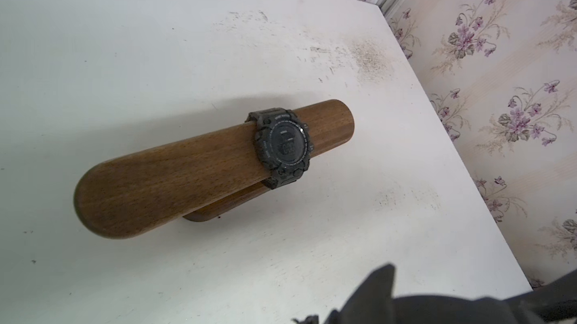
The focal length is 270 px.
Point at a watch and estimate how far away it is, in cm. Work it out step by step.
Pixel: (281, 140)
Endpoints: (256, 152), (309, 138)
Apparent size = sqrt((309 - 256)^2 + (152 - 138)^2) = 55 px
Actual size ≈ 5.0 cm
Depth = focal length * actual size / apparent size = 270 * 5.0 / 55 = 24.5 cm
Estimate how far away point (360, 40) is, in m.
0.568
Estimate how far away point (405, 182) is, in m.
0.462
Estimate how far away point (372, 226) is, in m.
0.382
